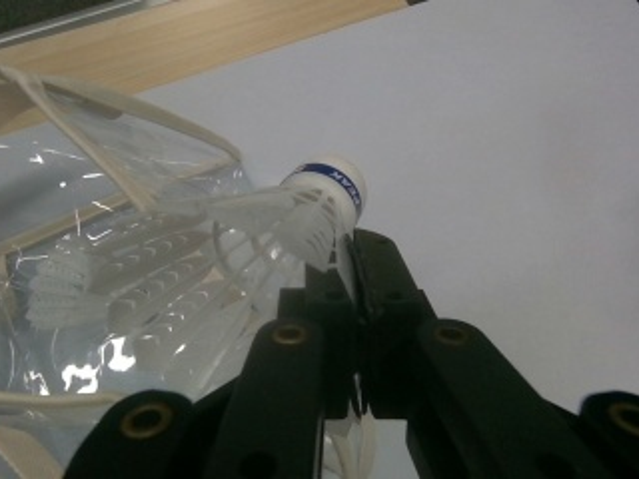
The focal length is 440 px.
What distance separates the surface at 508,304 from the camera?
Options: 81 cm | 20 cm | 40 cm | 10 cm
40 cm
Estimate the camera's range to the surface at 94,62.
Options: 20 cm | 40 cm
40 cm
Between the surface at 94,62 and the surface at 394,304, how far is it?
Options: 130 cm | 43 cm | 74 cm | 24 cm
43 cm
Please tell me the depth of the surface at 376,398 as seen from the camera.
Options: 44 cm | 14 cm | 8 cm | 25 cm
8 cm
